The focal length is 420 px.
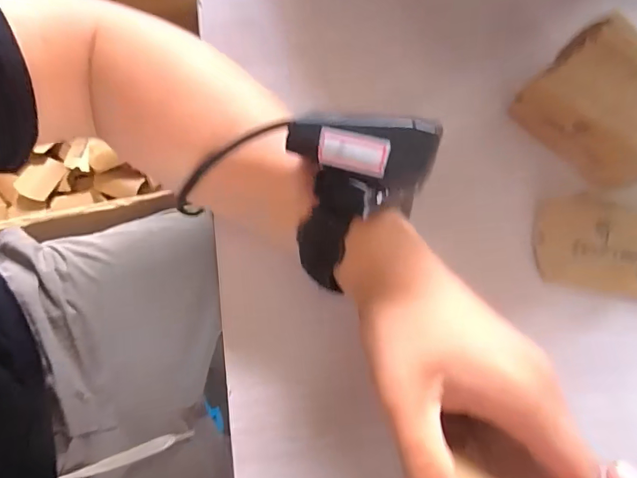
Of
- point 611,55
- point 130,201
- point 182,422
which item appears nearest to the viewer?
point 611,55

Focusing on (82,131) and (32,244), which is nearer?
(82,131)

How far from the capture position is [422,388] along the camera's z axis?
18.6 centimetres

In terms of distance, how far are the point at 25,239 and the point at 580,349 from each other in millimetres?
526

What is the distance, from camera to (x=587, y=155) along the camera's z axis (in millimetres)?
281

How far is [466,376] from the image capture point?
187mm

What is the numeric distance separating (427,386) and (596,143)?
19.9 cm

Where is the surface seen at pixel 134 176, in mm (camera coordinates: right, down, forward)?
(-334, -114, 764)

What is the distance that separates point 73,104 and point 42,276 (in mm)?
257

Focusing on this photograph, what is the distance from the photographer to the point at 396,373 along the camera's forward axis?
7.52 inches

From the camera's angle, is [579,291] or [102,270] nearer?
[579,291]

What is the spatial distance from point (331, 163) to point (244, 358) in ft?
0.467

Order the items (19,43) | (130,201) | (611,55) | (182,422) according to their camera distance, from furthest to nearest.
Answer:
(130,201) > (182,422) > (611,55) > (19,43)

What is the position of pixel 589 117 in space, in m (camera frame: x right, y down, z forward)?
(0.166, -0.074, 0.261)

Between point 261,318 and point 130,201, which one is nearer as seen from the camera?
point 261,318

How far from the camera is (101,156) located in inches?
29.30

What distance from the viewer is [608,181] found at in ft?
0.930

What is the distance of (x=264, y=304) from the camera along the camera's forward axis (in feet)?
0.910

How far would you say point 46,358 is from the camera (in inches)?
16.34

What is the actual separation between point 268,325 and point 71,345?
0.953 feet

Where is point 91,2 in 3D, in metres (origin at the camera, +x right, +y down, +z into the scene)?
(-0.142, -0.148, 0.262)

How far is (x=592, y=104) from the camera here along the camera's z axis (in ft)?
0.843

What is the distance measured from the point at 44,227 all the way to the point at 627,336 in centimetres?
63.5
